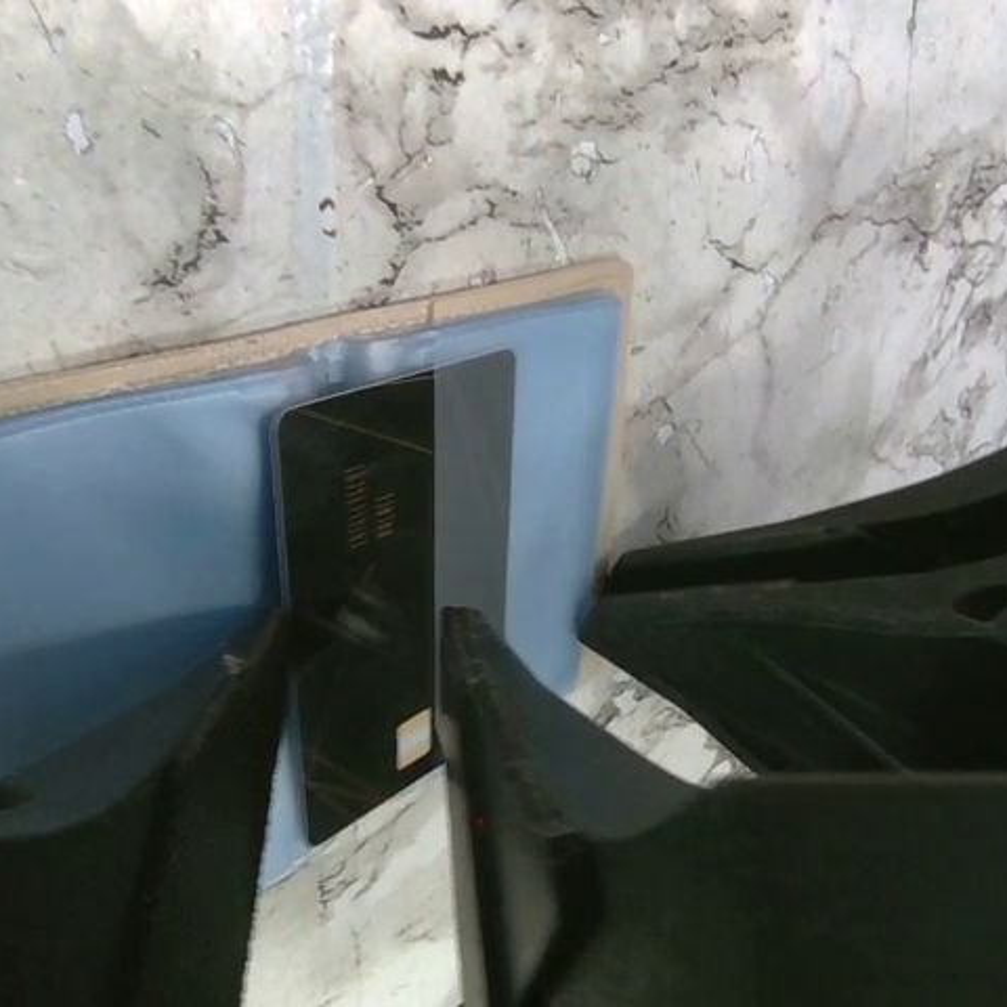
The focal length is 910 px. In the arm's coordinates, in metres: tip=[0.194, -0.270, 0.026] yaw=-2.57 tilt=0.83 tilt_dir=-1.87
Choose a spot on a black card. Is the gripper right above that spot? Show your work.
Black card: pixel (389, 450)
Spot straight below the gripper: (333, 610)
Offset right in the image ≈ 0.012 m
Offset up in the image ≈ 0.027 m
Image right, in the arm's axes = (cos(yaw), sin(yaw)) = (cos(-2.57), sin(-2.57)) = (-0.841, -0.541)
Image up, in the arm's axes = (-sin(yaw), cos(yaw)) = (0.541, -0.841)
Move = offset right * image right + offset up * image up = 0.012 * (-0.841, -0.541) + 0.027 * (0.541, -0.841) = (0.005, -0.029) m
Target = tip + move = (0.194, -0.270) + (0.005, -0.029) = (0.199, -0.299) m
Distance to move = sqrt(0.005^2 + (-0.029)^2) = 0.029 m
Lined up (within 0.02 m)? 0.029 >= 0.02, so no
